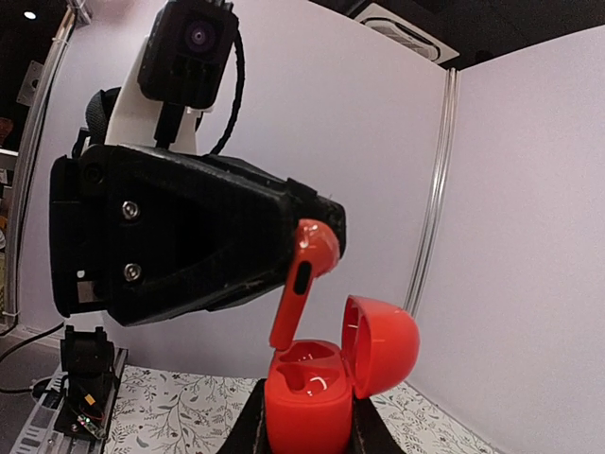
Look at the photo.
How far does the camera sit from the spot at <58, 162>? Tell me briefly.
Maybe 98mm.

How far is the spot at <337, 75> from where the picture was taken? Tell me briefly.
Maybe 741mm.

dist the spot at <535, 298> to the spot at <213, 259>? Tell me briefly.
Approximately 692mm.

How much further from the camera does the spot at <150, 438> appear to be than the spot at <213, 259>? Tell me briefly.
Close to 304mm.

which is deeper the spot at <535, 298> or the spot at <423, 69>
Answer in a sentence.
That would be the spot at <423, 69>.

What depth does the camera see the spot at <185, 181> at? Tell me briefly.
Depth: 86mm.

What's the spatial distance between the spot at <423, 69> and the spot at <337, 75>? Tell me briefly.
approx 300mm

